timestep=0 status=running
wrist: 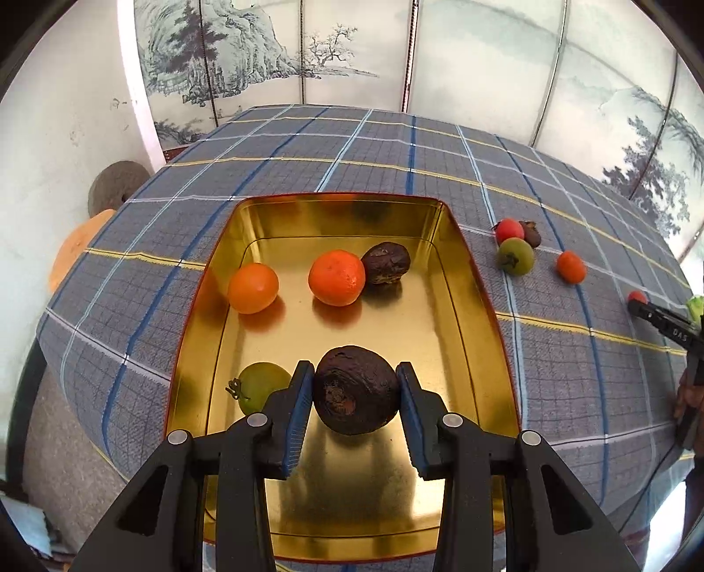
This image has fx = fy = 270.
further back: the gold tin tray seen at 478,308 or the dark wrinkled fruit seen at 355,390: gold tin tray
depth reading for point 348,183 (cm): 30.3
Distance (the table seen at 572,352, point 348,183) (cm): 30.0
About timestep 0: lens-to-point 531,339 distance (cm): 18.6
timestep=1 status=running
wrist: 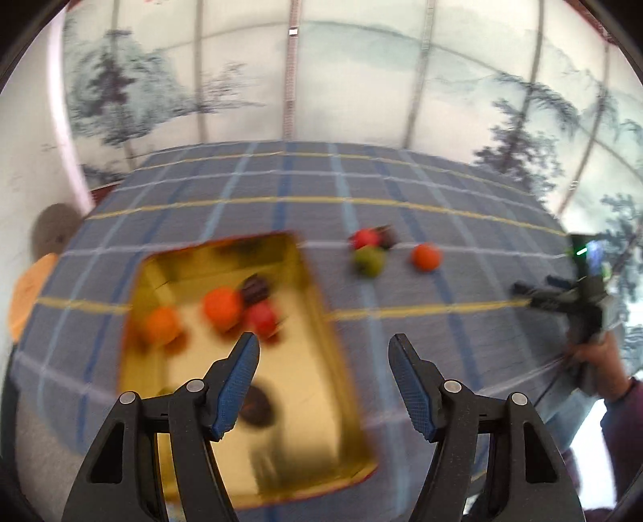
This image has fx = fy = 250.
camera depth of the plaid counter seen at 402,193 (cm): 44.1
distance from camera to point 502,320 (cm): 25.3
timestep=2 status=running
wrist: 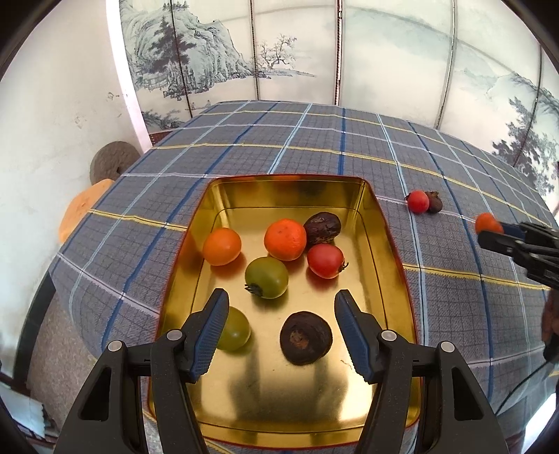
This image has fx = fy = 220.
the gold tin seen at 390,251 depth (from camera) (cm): 16.3
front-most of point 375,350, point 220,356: point 375,350
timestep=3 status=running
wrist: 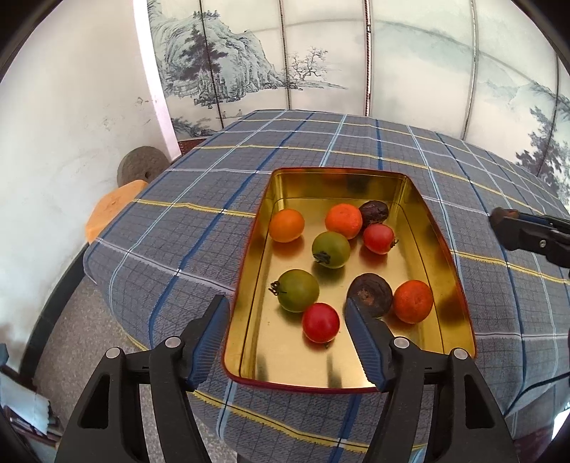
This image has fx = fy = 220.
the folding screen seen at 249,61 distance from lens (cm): 93.1
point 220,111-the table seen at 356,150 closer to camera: table seen at 356,150
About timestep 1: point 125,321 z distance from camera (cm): 21.0
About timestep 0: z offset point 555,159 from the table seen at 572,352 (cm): 31.2
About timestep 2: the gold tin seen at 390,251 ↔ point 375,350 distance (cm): 11.5
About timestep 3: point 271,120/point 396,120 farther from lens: point 396,120
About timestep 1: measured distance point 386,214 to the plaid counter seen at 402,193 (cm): 9.7
